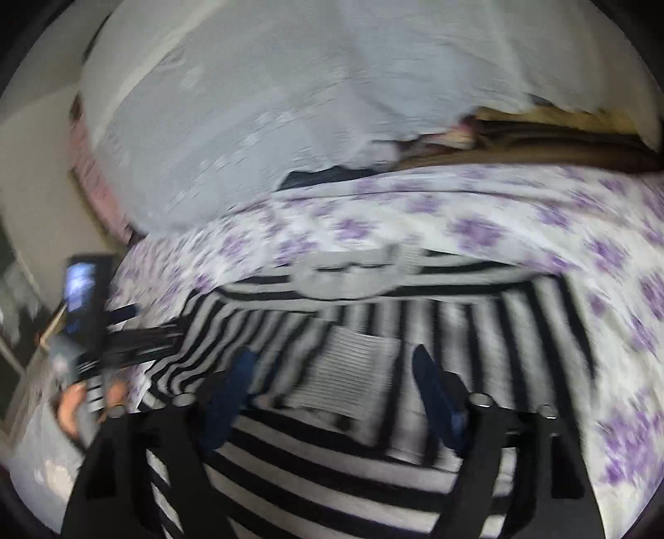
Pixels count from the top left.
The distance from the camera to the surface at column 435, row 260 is 23.1 cm.
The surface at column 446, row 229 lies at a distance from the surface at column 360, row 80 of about 34.7 cm.
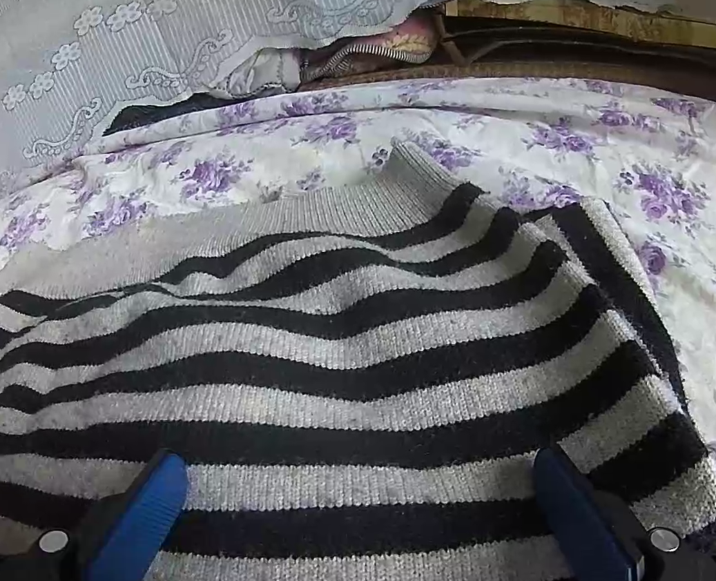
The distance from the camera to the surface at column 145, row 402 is 12.5 cm.
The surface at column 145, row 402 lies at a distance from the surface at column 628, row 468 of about 14.6 cm.
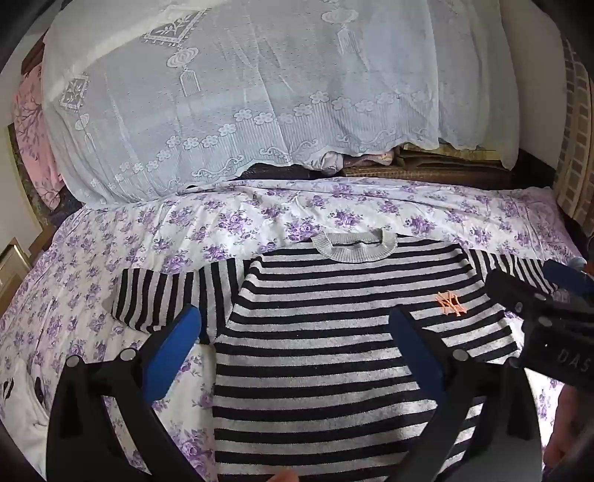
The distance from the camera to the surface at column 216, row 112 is 52.9 cm.
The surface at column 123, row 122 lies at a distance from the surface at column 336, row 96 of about 64.0 cm.
